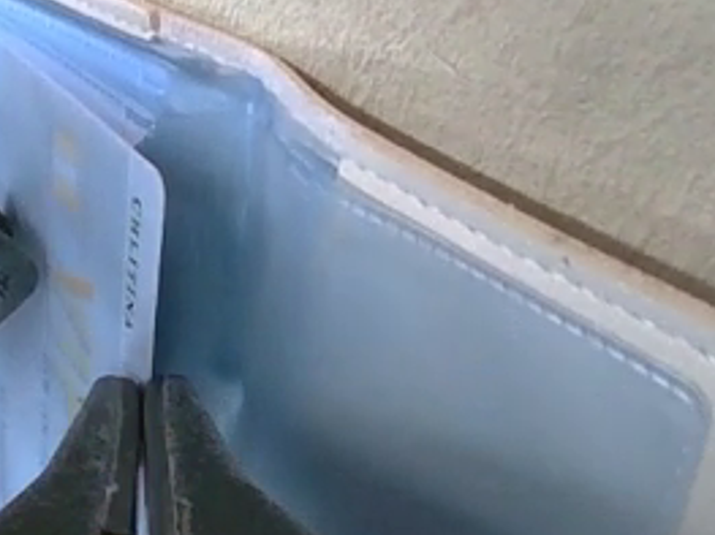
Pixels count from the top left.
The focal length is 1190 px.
Input: Estimate the real-world distance between the spot at pixel <314, 517> and the spot at pixel <569, 33>. Answer in m.
Output: 0.076 m
Input: Tell me: the spot at pixel <33, 218> or the spot at pixel <569, 33>, which is nearer the camera?
Output: the spot at pixel <569, 33>
Input: Depth estimate for the spot at pixel <400, 134>, please. Answer in m.
Output: 0.132 m
